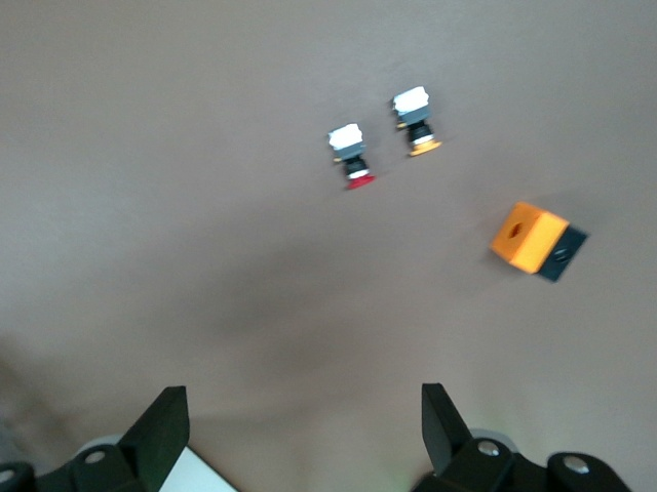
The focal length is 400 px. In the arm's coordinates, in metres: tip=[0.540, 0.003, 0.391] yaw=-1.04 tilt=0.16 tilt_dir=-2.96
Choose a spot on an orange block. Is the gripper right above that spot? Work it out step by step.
Orange block: at (530, 233)
Where the gripper would land: (336, 214)
Gap right in the picture ≈ 0.233 m
Gap up in the picture ≈ -0.009 m
Picture right, in the arm's axes = (cos(yaw), sin(yaw)) = (cos(-1.04), sin(-1.04)) = (0.506, -0.862)
Picture up, in the arm's axes = (-sin(yaw), cos(yaw)) = (0.862, 0.506)
Move = gap right · picture right + gap up · picture up = 0.233 · (0.506, -0.862) + (-0.009) · (0.862, 0.506) = (0.110, -0.205) m
Target = tip + move = (0.540, 0.003) + (0.110, -0.205) = (0.650, -0.202) m
Distance to move = √(0.110² + (-0.205)²) = 0.233 m
Lined up (within 0.02 m)? 0.233 ≥ 0.02, so no
